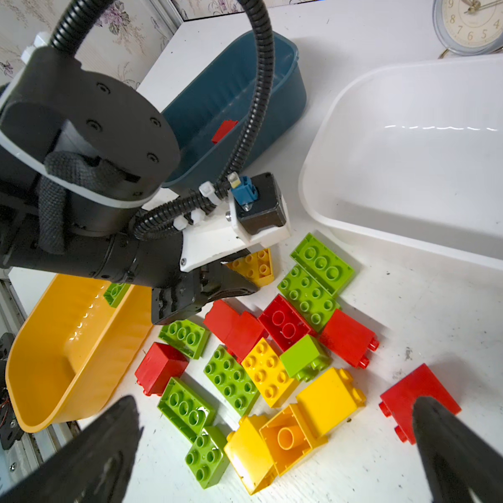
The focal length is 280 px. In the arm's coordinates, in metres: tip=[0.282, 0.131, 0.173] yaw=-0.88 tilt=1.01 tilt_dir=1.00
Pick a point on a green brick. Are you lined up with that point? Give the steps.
Green brick: pixel (227, 374)
Spot straight below the gripper: (352, 406)
Gap right in the picture ≈ -0.125 m
Gap up in the picture ≈ 0.027 m
Picture right, in the arm's axes = (cos(yaw), sin(yaw)) = (cos(-0.88), sin(-0.88)) = (0.637, -0.771)
Picture up, in the arm's axes = (-sin(yaw), cos(yaw)) = (0.771, 0.637)
Move = gap right × picture right + gap up × picture up = -0.125 × (0.637, -0.771) + 0.027 × (0.771, 0.637) = (-0.059, 0.114) m
Target = tip + move = (0.282, 0.131) + (-0.059, 0.114) = (0.223, 0.245) m
Distance to move = √((-0.059)² + 0.114²) = 0.128 m
Lined up (within 0.02 m)? 0.128 ≥ 0.02, so no
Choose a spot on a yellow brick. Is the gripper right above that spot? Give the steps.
Yellow brick: pixel (330, 399)
Spot straight below the gripper: (352, 406)
Gap right in the picture ≈ -0.015 m
Gap up in the picture ≈ 0.005 m
Picture right, in the arm's axes = (cos(yaw), sin(yaw)) = (cos(-0.88), sin(-0.88)) = (0.637, -0.771)
Picture up, in the arm's axes = (-sin(yaw), cos(yaw)) = (0.771, 0.637)
Move = gap right × picture right + gap up × picture up = -0.015 × (0.637, -0.771) + 0.005 × (0.771, 0.637) = (-0.006, 0.015) m
Target = tip + move = (0.282, 0.131) + (-0.006, 0.015) = (0.276, 0.146) m
Distance to move = √((-0.006)² + 0.015²) = 0.016 m
Lined up (within 0.02 m)? 0.016 < 0.02, so yes
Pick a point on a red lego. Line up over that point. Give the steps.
Red lego: pixel (347, 338)
Spot straight below the gripper: (352, 406)
Gap right in the picture ≈ -0.001 m
Gap up in the picture ≈ 0.047 m
Picture right, in the arm's axes = (cos(yaw), sin(yaw)) = (cos(-0.88), sin(-0.88)) = (0.637, -0.771)
Picture up, in the arm's axes = (-sin(yaw), cos(yaw)) = (0.771, 0.637)
Move = gap right × picture right + gap up × picture up = -0.001 × (0.637, -0.771) + 0.047 × (0.771, 0.637) = (0.036, 0.031) m
Target = tip + move = (0.282, 0.131) + (0.036, 0.031) = (0.318, 0.162) m
Distance to move = √(0.036² + 0.031²) = 0.048 m
Lined up before moving (within 0.02 m)? 0.048 ≥ 0.02, so no
